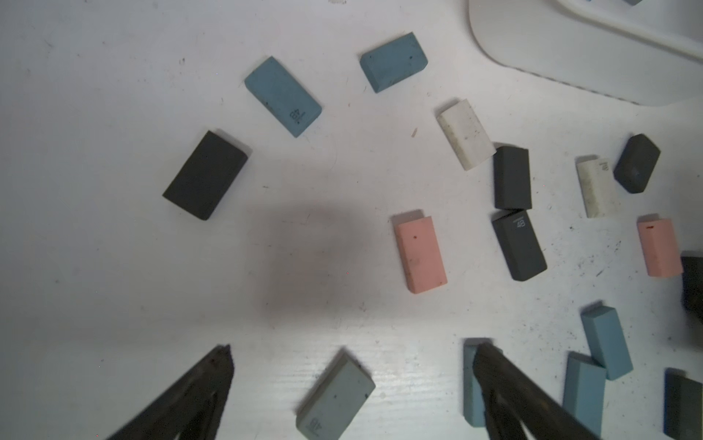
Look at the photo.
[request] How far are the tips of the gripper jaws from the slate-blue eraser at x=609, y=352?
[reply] Roughly 21.7 cm
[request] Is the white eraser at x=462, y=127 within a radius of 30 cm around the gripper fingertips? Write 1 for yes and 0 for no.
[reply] 1
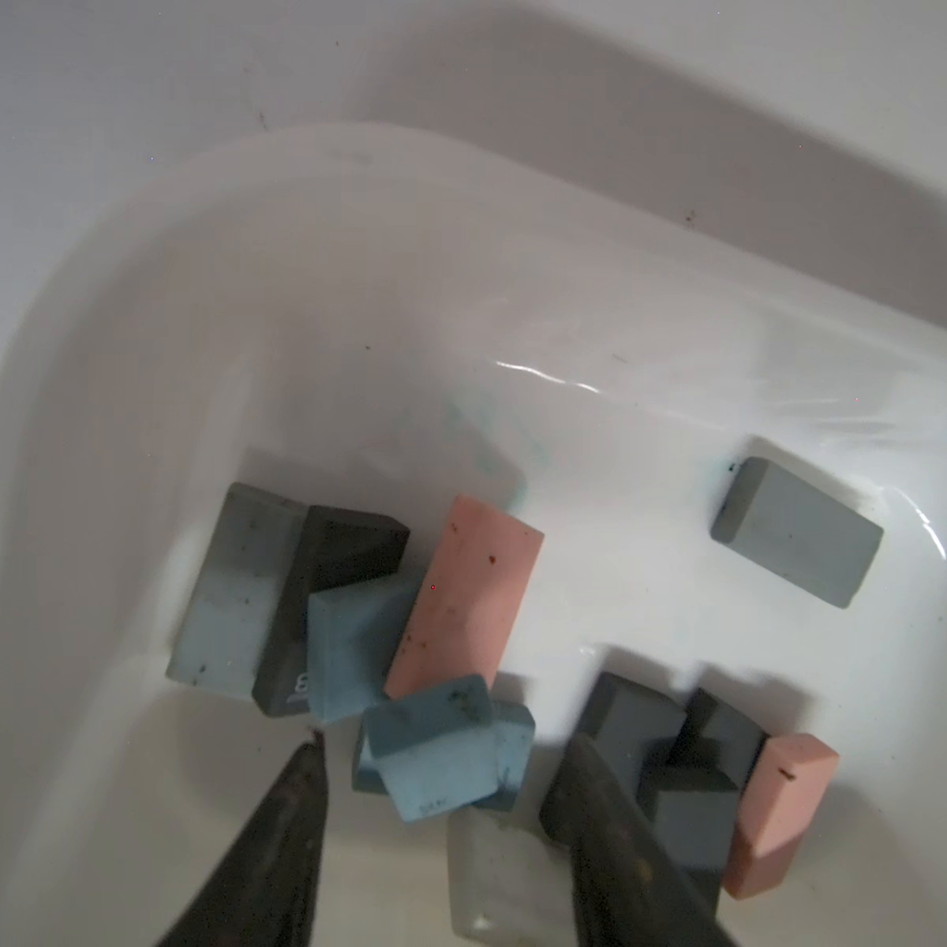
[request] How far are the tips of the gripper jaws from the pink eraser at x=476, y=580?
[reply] Roughly 3.6 cm
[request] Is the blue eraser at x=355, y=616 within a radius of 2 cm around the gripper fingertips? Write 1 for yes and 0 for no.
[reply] 0
